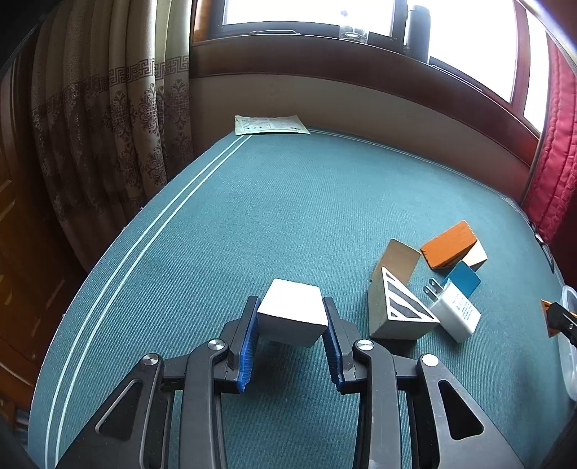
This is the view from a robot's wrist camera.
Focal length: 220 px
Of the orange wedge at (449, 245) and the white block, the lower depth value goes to the white block.
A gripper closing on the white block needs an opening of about 1.2in.
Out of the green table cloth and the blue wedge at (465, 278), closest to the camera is the blue wedge.
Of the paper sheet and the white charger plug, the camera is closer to the white charger plug.
